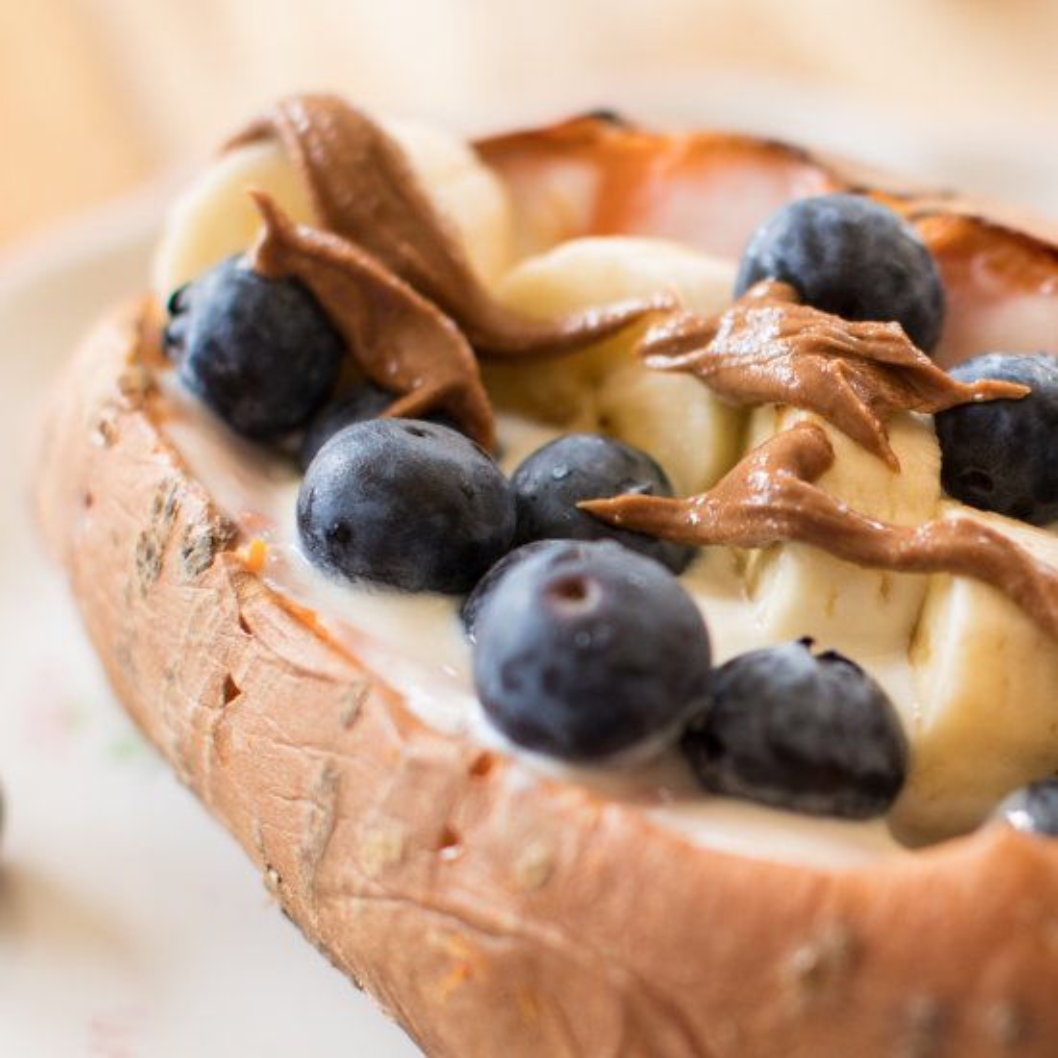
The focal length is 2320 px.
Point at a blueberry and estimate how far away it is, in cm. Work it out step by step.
Pixel: (589, 653)
Edges: (474, 651), (708, 654)
Apparent size = sqrt((708 - 474)**2 + (654 - 651)**2) = 234 px
Physical size ~ 1.6 cm
Depth = focal length * physical size / apparent size = 2320 * 1.6 / 234 = 15.9 cm
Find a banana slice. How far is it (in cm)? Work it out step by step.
Pixel: (272, 172)
Edges: (168, 218), (506, 191)
Apparent size = sqrt((506 - 168)**2 + (218 - 191)**2) = 339 px
Physical size ~ 3.1 cm
Depth = focal length * physical size / apparent size = 2320 * 3.1 / 339 = 21.2 cm
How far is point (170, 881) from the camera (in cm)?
20.7
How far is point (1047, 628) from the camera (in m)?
0.163
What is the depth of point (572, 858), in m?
0.159
